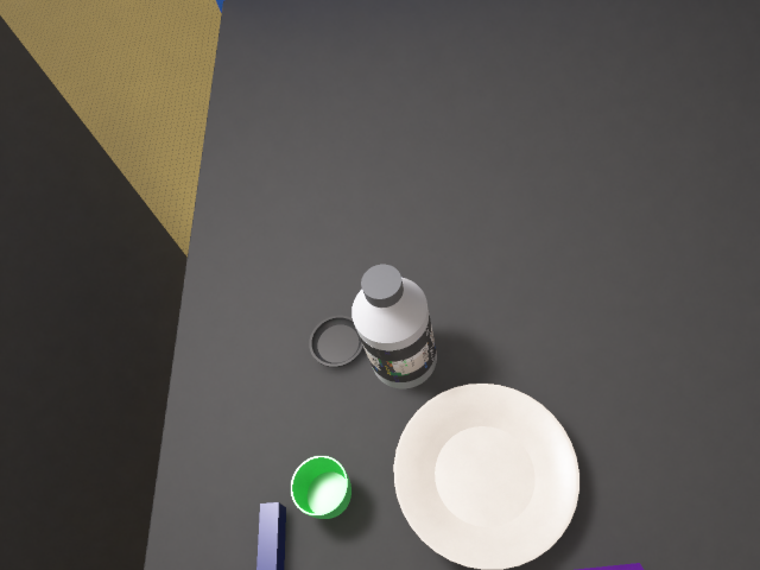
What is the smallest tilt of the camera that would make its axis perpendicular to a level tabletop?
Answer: 33 degrees
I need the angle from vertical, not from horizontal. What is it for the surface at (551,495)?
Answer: 59 degrees
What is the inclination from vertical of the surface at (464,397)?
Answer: 59 degrees
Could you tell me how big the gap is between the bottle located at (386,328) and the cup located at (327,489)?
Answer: 84 millimetres
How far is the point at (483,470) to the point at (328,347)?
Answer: 182 millimetres
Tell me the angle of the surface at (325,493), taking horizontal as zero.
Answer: 0 degrees
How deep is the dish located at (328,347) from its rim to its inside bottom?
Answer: 7 millimetres
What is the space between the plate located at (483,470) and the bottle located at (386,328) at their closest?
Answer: 25 millimetres
